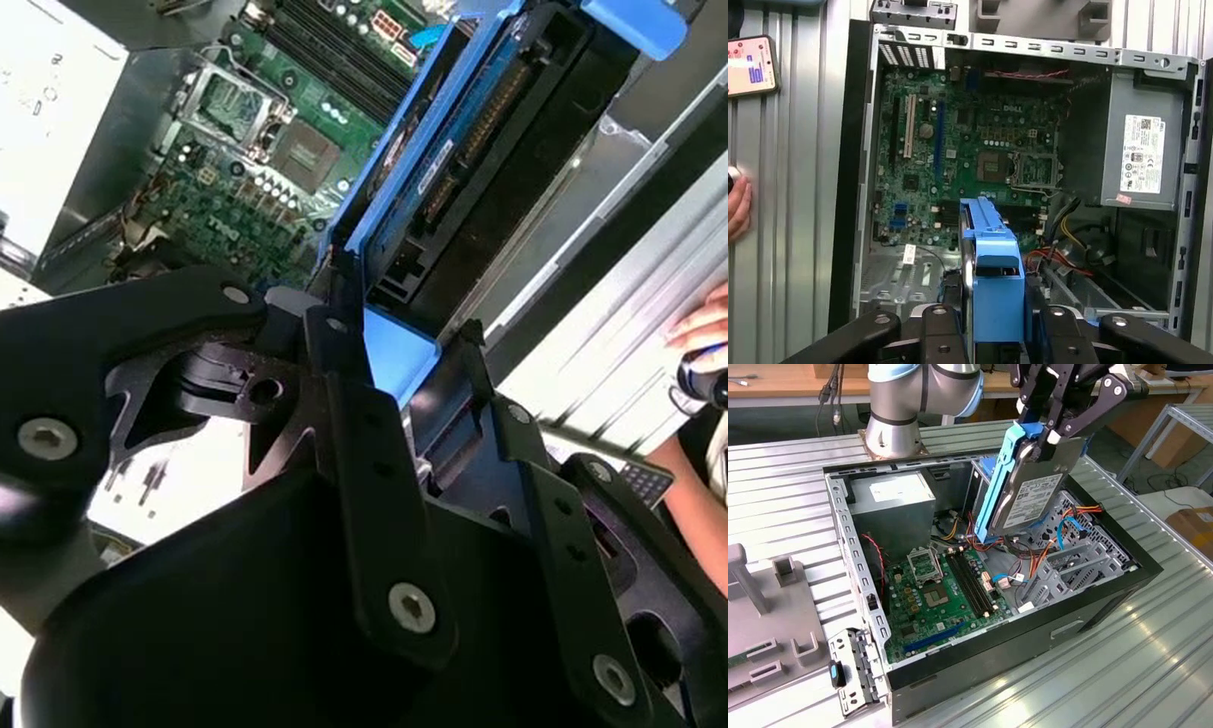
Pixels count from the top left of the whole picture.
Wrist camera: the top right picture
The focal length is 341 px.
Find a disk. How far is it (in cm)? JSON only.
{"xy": [996, 270], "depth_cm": 14.0}
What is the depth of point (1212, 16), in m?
0.511
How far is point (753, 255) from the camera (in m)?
0.486
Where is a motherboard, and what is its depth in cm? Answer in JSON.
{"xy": [973, 150], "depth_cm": 48.1}
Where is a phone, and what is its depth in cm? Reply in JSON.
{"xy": [732, 68], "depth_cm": 46.9}
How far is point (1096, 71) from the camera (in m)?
0.379
